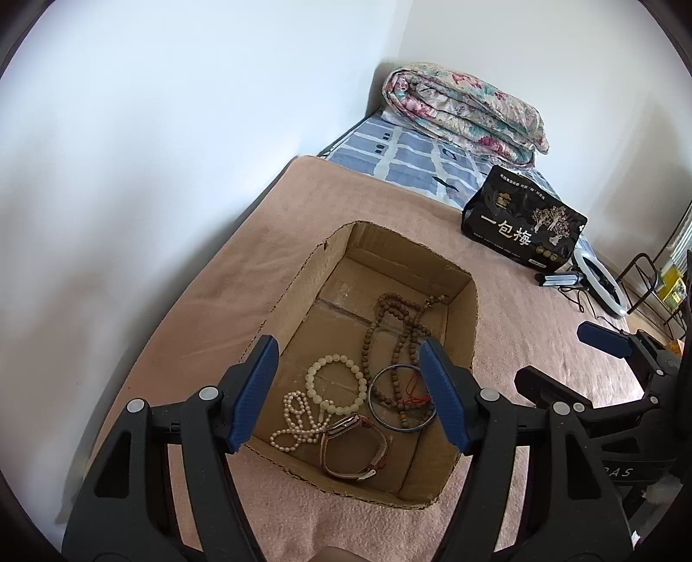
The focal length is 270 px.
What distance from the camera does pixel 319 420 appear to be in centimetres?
20.4

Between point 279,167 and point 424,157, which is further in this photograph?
point 424,157

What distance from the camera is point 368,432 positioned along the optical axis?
0.671 feet

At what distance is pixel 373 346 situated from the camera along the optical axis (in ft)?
0.882

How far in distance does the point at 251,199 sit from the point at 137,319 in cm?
25.3

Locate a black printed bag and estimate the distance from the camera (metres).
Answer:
(523, 228), 0.405 metres

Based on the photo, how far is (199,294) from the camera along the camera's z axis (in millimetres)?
266

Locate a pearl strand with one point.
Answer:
[297,417]

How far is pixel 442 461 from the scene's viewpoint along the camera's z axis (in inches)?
6.38

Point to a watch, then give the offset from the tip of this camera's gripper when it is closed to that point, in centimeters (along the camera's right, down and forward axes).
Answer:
(354, 449), offset (0.7, 11.7, 6.3)

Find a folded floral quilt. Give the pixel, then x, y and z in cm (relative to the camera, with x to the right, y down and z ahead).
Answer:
(462, 109), at (45.5, -64.5, 84.0)

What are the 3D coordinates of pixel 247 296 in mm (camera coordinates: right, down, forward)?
(-110, 27, 282)

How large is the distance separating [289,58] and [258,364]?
0.424 metres

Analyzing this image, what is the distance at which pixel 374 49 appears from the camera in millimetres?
666

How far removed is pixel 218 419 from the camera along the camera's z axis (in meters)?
0.065

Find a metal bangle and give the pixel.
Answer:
[402, 403]

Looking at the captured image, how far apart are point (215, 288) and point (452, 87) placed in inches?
40.09

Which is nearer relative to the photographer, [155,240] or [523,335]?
[155,240]

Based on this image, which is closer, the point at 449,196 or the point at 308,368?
the point at 308,368

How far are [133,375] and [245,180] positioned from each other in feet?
0.977

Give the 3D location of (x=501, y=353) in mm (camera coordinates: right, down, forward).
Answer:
(203, 107, 298)

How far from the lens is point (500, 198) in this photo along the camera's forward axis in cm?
39.7

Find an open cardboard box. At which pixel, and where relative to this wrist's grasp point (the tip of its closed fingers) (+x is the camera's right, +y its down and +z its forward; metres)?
(299, 276), offset (-0.043, -0.031, 0.108)
